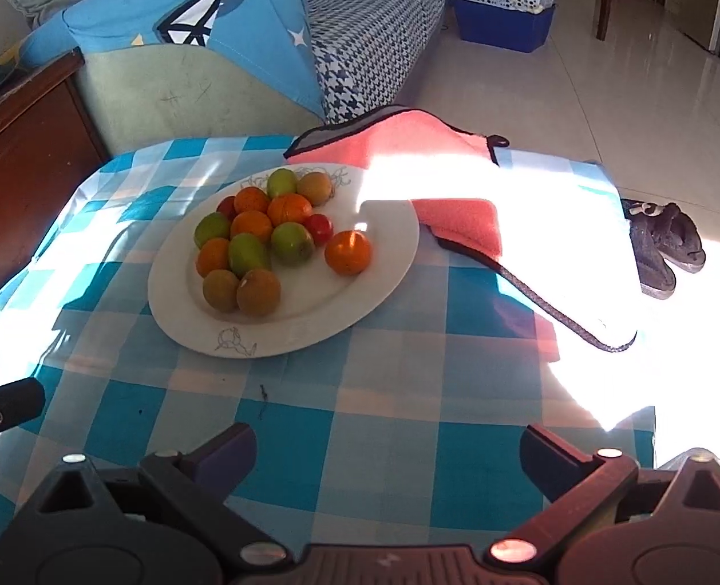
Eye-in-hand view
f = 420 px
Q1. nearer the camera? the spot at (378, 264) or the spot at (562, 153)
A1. spot at (378, 264)

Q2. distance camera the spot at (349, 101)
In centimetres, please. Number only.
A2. 53.0

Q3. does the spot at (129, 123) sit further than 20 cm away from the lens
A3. yes

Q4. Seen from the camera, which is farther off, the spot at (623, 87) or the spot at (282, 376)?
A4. spot at (623, 87)

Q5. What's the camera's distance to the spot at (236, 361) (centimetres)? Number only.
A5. 25.6

